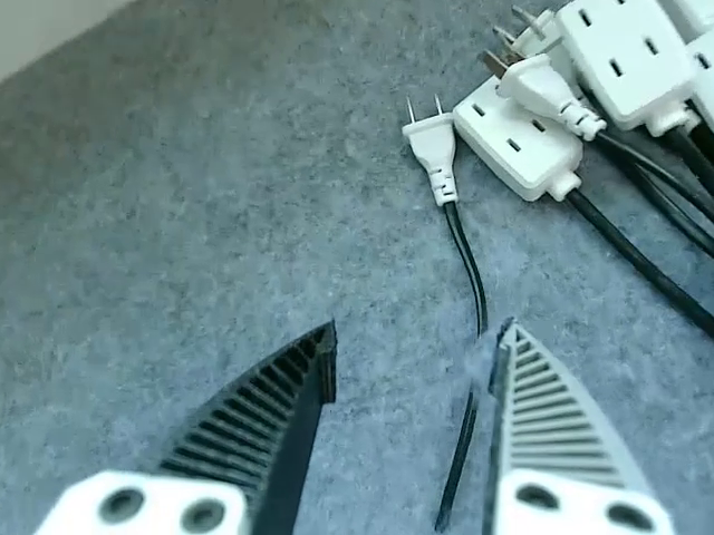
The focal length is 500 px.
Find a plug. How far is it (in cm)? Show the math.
Position in the image: (430, 136)
Opposite edges: (412, 153), (455, 149)
Size in the image = √((455 - 412)² + (153 - 149)²) = 43 px
Actual size ≈ 1.9 cm
Depth = focal length · actual size / size in the image = 500 · 1.9 / 43 = 22.1 cm
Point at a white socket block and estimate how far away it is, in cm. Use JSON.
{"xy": [623, 44], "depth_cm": 17.6}
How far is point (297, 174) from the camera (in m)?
0.257
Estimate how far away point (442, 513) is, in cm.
19.1
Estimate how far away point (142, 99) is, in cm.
31.1
